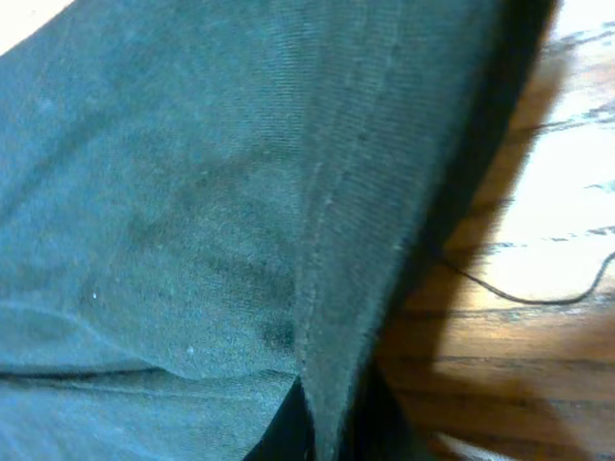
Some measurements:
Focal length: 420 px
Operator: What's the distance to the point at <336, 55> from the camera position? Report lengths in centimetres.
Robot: Maybe 8.0 cm.
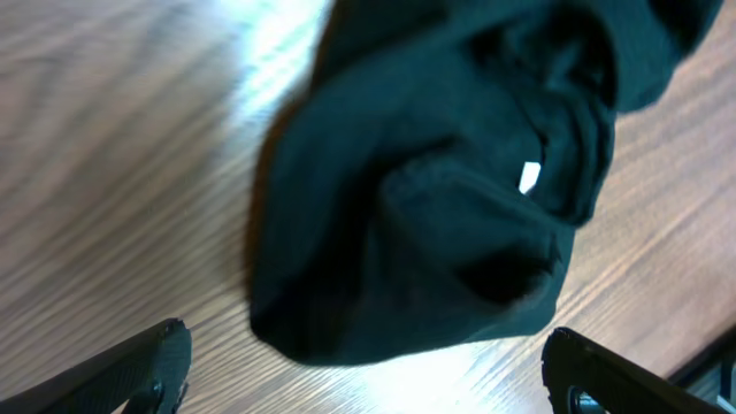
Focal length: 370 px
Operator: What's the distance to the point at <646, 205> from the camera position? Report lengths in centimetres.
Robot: Maybe 29.8 cm.
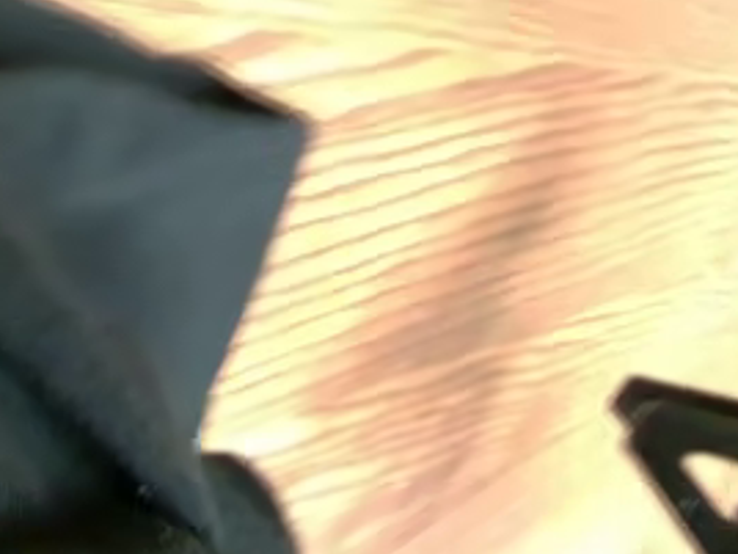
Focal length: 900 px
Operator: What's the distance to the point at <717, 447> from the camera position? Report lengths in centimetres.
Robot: Maybe 24.7 cm.
